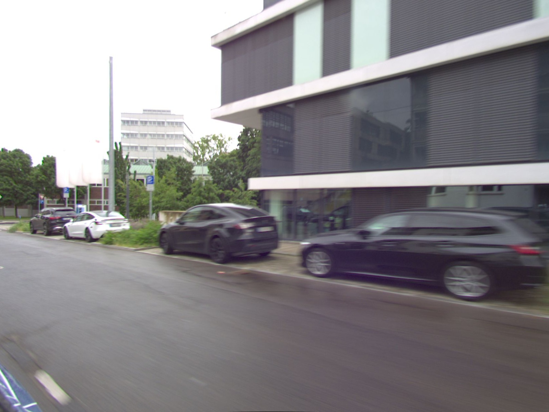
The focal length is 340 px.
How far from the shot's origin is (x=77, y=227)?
54.7 feet

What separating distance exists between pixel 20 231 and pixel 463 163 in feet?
89.5

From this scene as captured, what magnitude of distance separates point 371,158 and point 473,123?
10.5ft

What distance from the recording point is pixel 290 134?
14.3 meters

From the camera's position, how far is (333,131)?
13046mm

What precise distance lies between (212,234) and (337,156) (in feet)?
19.6

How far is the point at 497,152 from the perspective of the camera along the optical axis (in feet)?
31.2

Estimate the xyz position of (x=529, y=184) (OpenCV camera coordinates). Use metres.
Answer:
(6.78, -0.56, 9.12)

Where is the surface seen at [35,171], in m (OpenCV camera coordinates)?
(-44.17, -6.27, 63.10)

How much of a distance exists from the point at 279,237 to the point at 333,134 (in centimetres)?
542

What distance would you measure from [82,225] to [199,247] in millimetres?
9522

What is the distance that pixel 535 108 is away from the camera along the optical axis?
899 cm

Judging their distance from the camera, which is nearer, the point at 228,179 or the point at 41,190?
the point at 228,179

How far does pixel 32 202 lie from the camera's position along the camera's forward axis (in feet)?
201

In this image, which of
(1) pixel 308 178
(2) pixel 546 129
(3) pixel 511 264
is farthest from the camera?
(1) pixel 308 178

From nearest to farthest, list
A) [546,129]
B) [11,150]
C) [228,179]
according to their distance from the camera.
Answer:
[546,129] < [228,179] < [11,150]

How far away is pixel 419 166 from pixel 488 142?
6.45ft

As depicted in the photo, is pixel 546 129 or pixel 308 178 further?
pixel 308 178

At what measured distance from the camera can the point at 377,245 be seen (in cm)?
640

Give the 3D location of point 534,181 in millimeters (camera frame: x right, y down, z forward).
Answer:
(6624, -614, 8747)

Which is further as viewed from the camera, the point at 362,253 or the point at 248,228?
the point at 248,228

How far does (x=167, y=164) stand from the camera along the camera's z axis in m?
57.5

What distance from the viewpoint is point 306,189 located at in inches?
581
